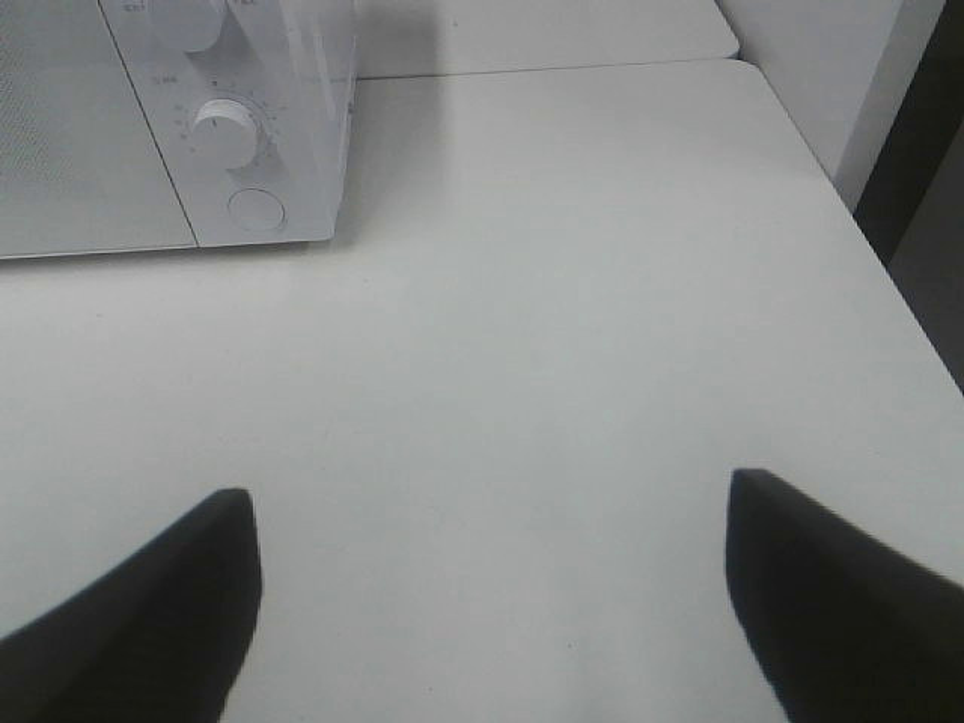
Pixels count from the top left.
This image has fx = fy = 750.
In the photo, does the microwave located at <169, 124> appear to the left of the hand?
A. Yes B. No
A
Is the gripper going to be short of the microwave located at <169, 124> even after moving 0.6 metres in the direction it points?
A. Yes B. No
B
